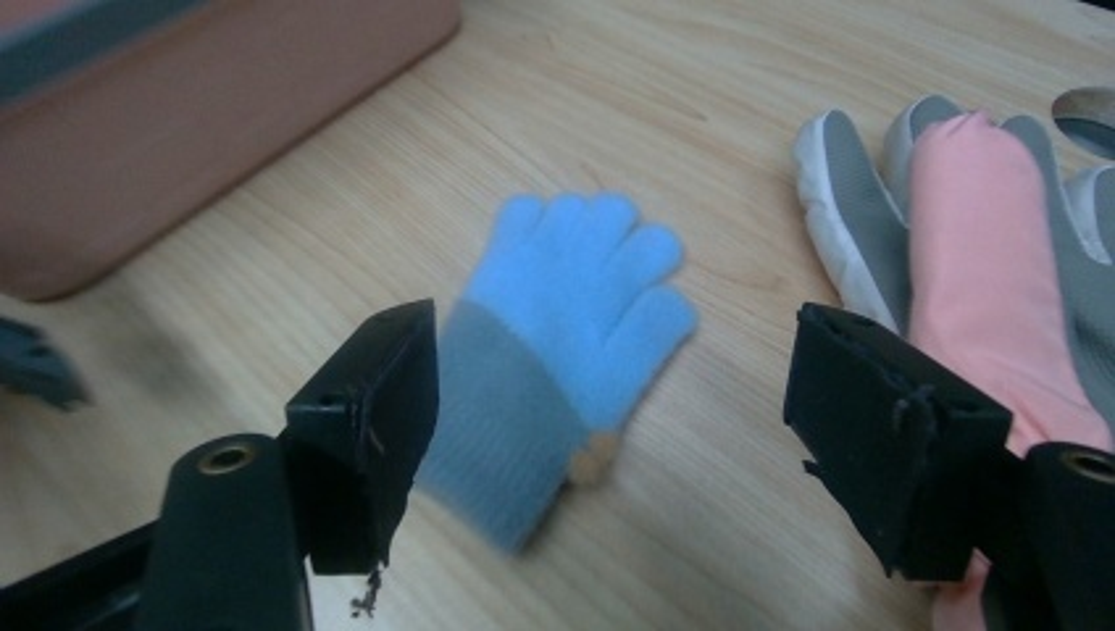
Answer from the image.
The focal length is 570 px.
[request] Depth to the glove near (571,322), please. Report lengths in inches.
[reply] 7.7
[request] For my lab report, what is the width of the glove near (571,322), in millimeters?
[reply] 69
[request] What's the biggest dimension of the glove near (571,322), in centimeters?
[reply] 12.7
